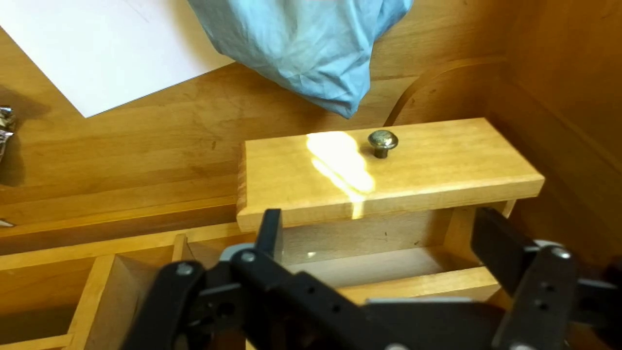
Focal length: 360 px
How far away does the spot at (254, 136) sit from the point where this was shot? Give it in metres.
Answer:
0.47
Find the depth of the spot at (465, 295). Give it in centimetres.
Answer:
30
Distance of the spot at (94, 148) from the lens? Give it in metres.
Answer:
0.45
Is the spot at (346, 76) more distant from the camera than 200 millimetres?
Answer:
Yes.
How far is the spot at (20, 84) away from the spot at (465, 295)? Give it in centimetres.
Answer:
49
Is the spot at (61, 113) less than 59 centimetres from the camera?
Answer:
Yes.
